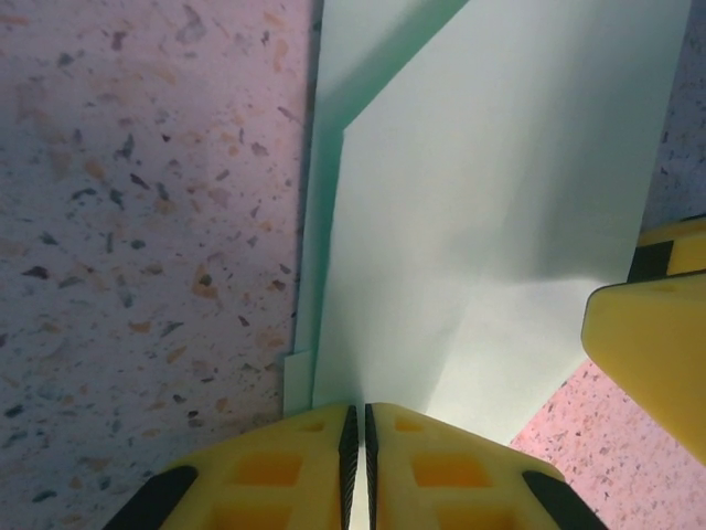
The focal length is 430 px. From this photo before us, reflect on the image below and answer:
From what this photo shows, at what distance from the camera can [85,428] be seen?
69 millimetres

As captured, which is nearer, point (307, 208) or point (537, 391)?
point (307, 208)

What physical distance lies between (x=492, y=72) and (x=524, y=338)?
6.6 cm

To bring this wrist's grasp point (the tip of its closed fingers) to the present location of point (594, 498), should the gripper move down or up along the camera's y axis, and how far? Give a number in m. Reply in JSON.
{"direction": "down", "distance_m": 0.052}

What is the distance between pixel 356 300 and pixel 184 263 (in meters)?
0.033

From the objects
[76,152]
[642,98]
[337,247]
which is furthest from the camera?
[642,98]

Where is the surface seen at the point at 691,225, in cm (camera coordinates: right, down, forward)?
(9.4, -1.1, 11.9)

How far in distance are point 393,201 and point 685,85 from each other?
104 millimetres

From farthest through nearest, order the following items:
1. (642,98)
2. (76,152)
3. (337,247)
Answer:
(642,98) → (337,247) → (76,152)

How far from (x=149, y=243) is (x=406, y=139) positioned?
49 mm

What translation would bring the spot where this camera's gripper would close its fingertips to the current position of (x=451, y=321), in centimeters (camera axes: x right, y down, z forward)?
(2.2, -2.1, 0.6)

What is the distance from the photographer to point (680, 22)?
114 millimetres

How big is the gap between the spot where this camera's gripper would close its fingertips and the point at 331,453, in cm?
2.8

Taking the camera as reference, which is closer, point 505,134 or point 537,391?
point 505,134

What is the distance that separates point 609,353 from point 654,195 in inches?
2.66

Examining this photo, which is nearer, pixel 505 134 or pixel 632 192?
pixel 505 134

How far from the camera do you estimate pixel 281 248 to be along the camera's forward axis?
77 mm

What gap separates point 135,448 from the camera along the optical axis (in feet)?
0.240

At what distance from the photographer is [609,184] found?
11.5 cm

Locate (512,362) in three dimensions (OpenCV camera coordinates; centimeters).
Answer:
(4.2, 2.6, 11.3)

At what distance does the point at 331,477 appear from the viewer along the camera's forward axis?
0.198 ft

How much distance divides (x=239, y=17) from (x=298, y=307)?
0.161 ft

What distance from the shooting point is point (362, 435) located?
0.095m

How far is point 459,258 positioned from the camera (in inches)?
3.77

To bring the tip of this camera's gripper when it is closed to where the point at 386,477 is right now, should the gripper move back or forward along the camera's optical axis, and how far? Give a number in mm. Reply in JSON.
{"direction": "back", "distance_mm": 33}

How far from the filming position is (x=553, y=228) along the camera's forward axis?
10.8 centimetres

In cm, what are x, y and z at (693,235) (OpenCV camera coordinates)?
(8.7, -0.7, 10.9)
